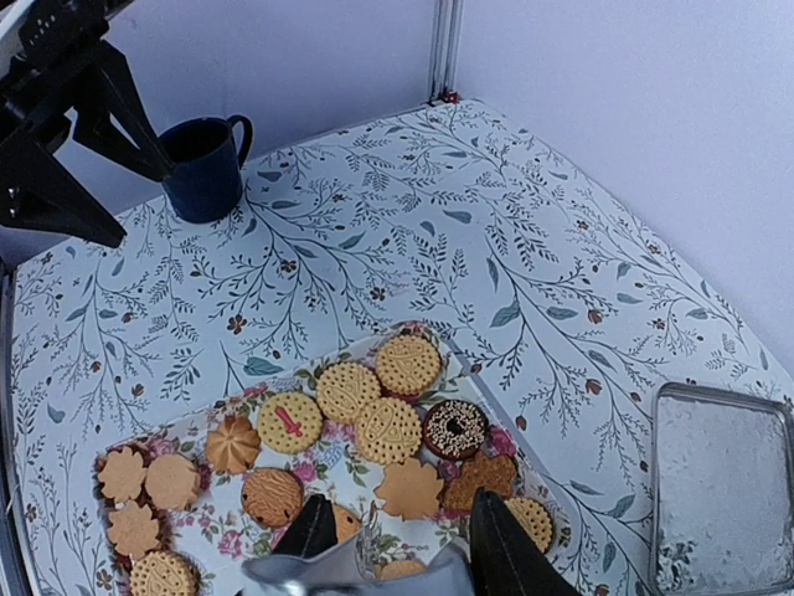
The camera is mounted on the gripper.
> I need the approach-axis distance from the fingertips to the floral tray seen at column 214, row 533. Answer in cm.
about 8.4 cm
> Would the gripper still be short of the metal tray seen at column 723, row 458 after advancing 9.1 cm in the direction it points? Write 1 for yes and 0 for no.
1
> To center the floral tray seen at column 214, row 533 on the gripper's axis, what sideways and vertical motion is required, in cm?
left by 12.6 cm and down by 15.9 cm
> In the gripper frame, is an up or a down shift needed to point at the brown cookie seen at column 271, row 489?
down
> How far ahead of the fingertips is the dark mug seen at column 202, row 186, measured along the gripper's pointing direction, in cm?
about 32.7 cm
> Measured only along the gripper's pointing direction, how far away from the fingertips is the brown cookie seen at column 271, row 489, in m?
about 0.112 m
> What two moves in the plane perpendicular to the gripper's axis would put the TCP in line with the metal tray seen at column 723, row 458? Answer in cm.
right by 28.2 cm and down by 15.7 cm
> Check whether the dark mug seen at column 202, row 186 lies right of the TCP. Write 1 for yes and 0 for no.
0
